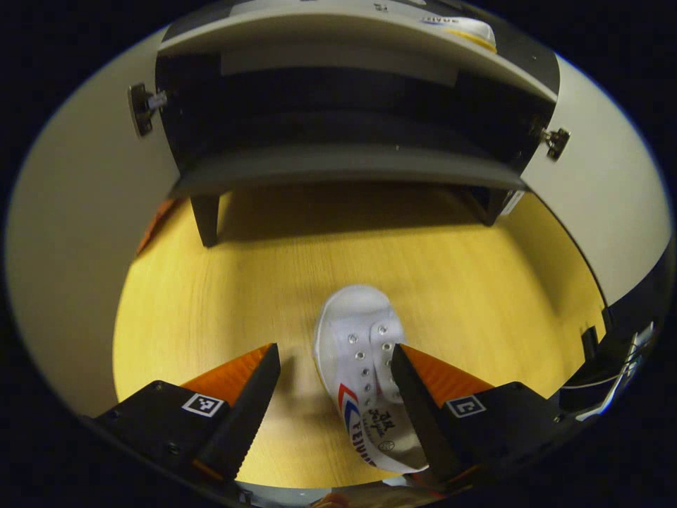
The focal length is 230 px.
estimated depth of pixel (374, 355) (mm) ... 179
depth at pixel (388, 262) (mm) ... 303
pixel (190, 255) camera distance (mm) ... 282
